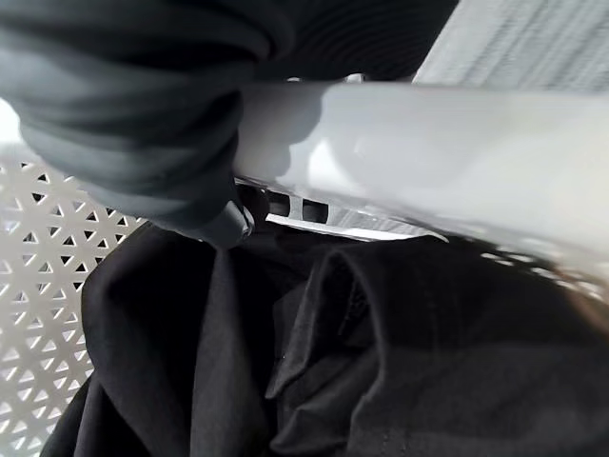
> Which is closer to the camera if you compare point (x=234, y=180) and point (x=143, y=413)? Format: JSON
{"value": "point (x=234, y=180)"}
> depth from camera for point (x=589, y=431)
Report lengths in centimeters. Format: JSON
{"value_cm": 6.7}
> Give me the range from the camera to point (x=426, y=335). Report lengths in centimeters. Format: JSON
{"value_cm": 8.3}
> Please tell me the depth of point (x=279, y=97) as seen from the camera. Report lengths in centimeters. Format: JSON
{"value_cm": 7.0}
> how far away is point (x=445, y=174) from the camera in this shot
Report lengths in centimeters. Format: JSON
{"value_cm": 6.3}
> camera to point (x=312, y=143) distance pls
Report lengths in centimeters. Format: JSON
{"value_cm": 7.0}
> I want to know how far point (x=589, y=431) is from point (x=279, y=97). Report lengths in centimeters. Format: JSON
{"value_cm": 10.5}
